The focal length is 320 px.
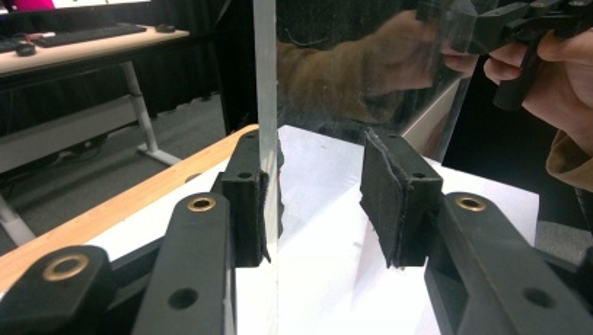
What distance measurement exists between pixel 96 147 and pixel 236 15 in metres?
1.412

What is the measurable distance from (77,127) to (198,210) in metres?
1.922

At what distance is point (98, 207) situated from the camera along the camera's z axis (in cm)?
53.0

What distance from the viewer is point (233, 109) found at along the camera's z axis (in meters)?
1.661

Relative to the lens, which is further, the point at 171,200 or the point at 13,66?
the point at 13,66

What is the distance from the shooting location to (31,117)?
5.875ft

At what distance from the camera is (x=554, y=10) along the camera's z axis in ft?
0.677

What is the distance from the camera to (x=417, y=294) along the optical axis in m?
0.350

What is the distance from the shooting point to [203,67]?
8.759ft

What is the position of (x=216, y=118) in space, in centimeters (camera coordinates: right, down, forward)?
(-64.9, -39.6, 257.2)

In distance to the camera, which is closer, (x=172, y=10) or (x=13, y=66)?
(x=13, y=66)

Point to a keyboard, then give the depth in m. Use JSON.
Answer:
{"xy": [83, 37], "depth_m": 1.371}

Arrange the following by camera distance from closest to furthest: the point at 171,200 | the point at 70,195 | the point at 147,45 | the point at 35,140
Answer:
the point at 171,200
the point at 147,45
the point at 35,140
the point at 70,195

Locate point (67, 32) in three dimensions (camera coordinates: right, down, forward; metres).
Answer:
(-1.127, -0.665, 1.556)

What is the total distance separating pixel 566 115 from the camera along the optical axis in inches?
10.95

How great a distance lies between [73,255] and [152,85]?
2.605m

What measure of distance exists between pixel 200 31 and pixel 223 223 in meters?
1.578

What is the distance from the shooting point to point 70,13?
1.567 m
